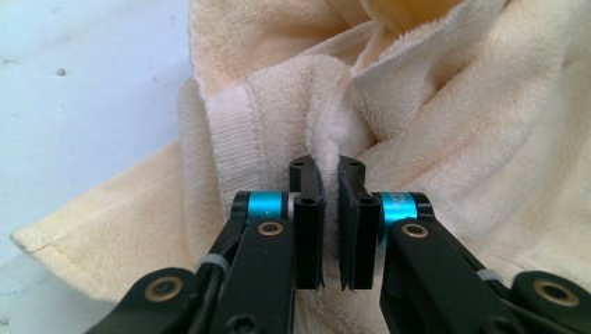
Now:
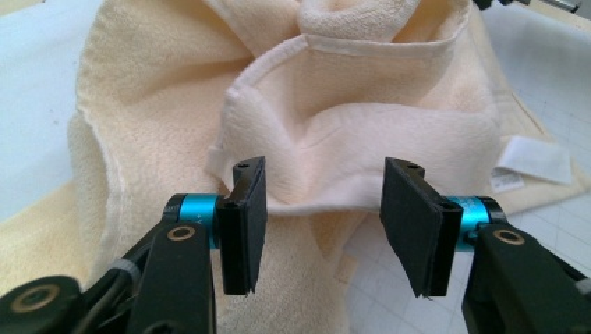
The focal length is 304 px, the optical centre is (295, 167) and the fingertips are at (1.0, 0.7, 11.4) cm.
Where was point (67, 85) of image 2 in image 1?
[166, 42]
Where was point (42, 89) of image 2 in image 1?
[142, 44]
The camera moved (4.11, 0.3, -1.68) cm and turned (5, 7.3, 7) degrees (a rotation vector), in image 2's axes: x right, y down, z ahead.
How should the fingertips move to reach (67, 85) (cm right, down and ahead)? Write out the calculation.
In image 1: (166, 42)
Lens distortion: small
Corrected for the turn = (166, 42) rotated by (-5, -7.3, -7) degrees = (109, 84)
Disparity in x = 109 - 67 = 42 px
Pixels from centre = 109 - 295 = -186 px
Depth = (focal length * move right - pixels from centre * move ahead) / disparity = (304 * 4.11 - (-186) * (-1.68)) / 42 = (1249.44 - 312.48) / 42 = 936.96 / 42 = 22.3 cm
Right of the camera ≈ -17.0 cm
Down from the camera ≈ -6.1 cm
From the fingertips = (right, down, depth) - fingertips = (-17.0, -6.1, 22.3) - (1.0, 0.7, 11.4) = (-18.0, -6.8, 10.9) cm
Between the fingers? no
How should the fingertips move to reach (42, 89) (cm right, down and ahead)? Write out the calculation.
In image 1: (142, 44)
Lens distortion: small
Corrected for the turn = (142, 44) rotated by (-5, -7.3, -7) degrees = (82, 88)
Disparity in x = 82 - 42 = 40 px
Pixels from centre = 82 - 295 = -213 px
Depth = (focal length * move right - pixels from centre * move ahead) / disparity = (304 * 4.11 - (-213) * (-1.68)) / 40 = (1249.44 - 357.84) / 40 = 891.6 / 40 = 22.3 cm
Right of the camera ≈ -18.8 cm
Down from the camera ≈ -5.8 cm
From the fingertips = (right, down, depth) - fingertips = (-18.8, -5.8, 22.3) - (1.0, 0.7, 11.4) = (-19.8, -6.5, 10.9) cm
Between the fingers? no
